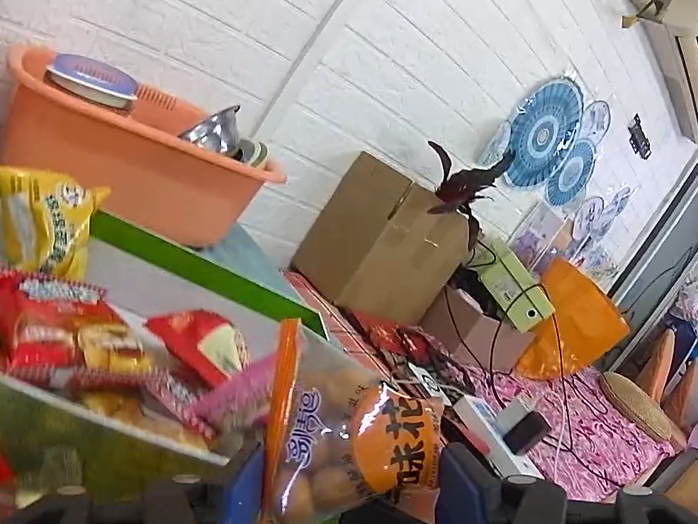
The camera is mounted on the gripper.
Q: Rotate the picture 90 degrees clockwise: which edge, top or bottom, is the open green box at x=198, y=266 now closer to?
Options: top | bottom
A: top
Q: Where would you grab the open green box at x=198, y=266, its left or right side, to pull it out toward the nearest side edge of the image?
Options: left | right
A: left
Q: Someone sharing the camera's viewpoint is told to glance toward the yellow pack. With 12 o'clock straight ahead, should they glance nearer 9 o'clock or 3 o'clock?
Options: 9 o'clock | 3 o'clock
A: 9 o'clock
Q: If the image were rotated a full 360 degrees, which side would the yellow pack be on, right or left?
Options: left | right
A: left
